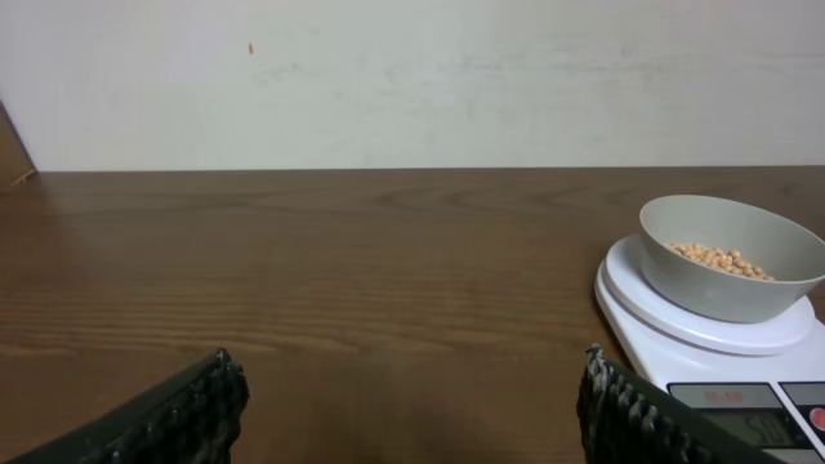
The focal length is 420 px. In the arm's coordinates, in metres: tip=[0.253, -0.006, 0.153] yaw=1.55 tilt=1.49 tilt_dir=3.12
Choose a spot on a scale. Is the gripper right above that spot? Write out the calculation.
Scale: pixel (740, 369)
Going straight down, the gripper lands: below the picture
Gap right in the picture ≈ 0.211 m
Gap up in the picture ≈ 0.123 m
Picture right, in the arm's axes = (cos(yaw), sin(yaw)) = (cos(1.55), sin(1.55)) = (0.021, 1.000)
Picture up, in the arm's axes = (-sin(yaw), cos(yaw)) = (-1.000, 0.021)
Move = gap right × picture right + gap up × picture up = 0.211 × (0.021, 1.000) + 0.123 × (-1.000, 0.021) = (-0.119, 0.214) m
New position = tip + move = (0.253, -0.006) + (-0.119, 0.214) = (0.134, 0.208) m
Length of the move = √((-0.119)² + 0.214²) = 0.245 m
Lined up (within 0.02 m)? 0.245 ≥ 0.02, so no
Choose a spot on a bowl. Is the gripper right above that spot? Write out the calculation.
Bowl: pixel (712, 221)
Going straight down, the gripper lands: below the picture
Gap right in the picture ≈ 0.247 m
Gap up in the picture ≈ 0.240 m
Picture right, in the arm's axes = (cos(yaw), sin(yaw)) = (cos(1.55), sin(1.55)) = (0.021, 1.000)
Picture up, in the arm's axes = (-sin(yaw), cos(yaw)) = (-1.000, 0.021)
Move = gap right × picture right + gap up × picture up = 0.247 × (0.021, 1.000) + 0.240 × (-1.000, 0.021) = (-0.235, 0.252) m
New position = tip + move = (0.253, -0.006) + (-0.235, 0.252) = (0.018, 0.246) m
Length of the move = √((-0.235)² + 0.252²) = 0.345 m
Lined up (within 0.02 m)? 0.345 ≥ 0.02, so no
